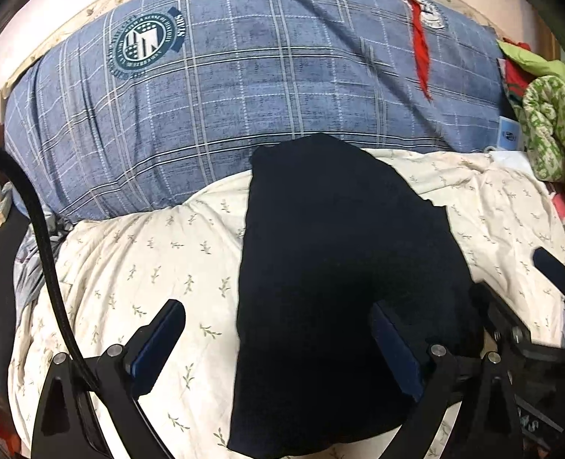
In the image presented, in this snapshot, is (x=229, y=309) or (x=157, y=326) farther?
(x=229, y=309)

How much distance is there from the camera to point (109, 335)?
20.1cm

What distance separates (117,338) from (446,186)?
53.9cm

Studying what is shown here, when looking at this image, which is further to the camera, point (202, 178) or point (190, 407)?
point (202, 178)

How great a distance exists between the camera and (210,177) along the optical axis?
0.38 m

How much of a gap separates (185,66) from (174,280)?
334 mm

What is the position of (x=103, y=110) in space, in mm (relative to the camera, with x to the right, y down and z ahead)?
(-319, -219, 276)

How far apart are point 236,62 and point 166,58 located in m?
0.12

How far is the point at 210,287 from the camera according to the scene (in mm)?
247

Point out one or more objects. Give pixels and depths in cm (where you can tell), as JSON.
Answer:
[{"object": "large blue plaid pillow", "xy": [244, 98], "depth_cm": 32.5}, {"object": "cream leaf-print bedding", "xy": [140, 269], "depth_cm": 27.3}, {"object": "black cable", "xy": [47, 254]}, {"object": "dark navy garment", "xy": [341, 284]}]

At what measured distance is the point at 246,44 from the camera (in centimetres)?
28.1

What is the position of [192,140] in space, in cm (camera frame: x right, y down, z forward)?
(-14.7, -14.9, 33.8)

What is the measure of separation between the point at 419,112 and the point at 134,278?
56.2 cm

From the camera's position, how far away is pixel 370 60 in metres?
0.30

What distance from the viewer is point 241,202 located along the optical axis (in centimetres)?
34.2

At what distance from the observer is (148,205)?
38.5 cm

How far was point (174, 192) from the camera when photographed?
15.03 inches

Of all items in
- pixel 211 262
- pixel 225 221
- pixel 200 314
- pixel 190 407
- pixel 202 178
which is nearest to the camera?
pixel 190 407
